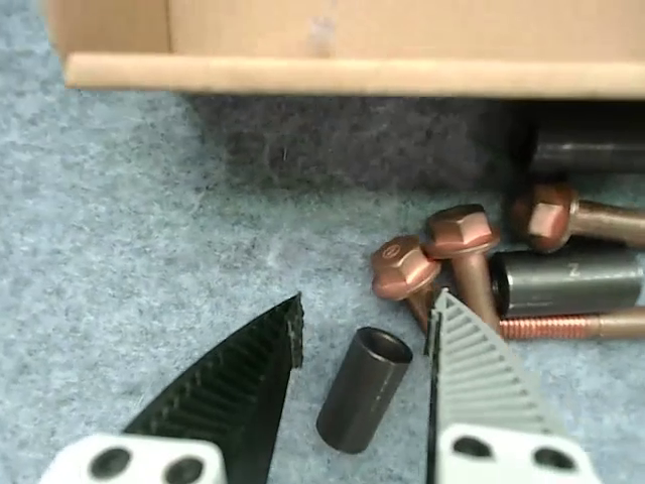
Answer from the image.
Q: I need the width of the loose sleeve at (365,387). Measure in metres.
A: About 0.017 metres.
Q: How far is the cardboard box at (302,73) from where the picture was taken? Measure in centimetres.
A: About 6.7 centimetres.
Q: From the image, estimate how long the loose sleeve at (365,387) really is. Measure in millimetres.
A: About 37 millimetres.
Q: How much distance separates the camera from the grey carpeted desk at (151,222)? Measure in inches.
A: About 5.1 inches.
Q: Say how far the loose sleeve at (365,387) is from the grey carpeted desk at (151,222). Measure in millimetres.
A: About 76 millimetres.
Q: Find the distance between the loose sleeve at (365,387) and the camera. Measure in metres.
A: About 0.128 metres.
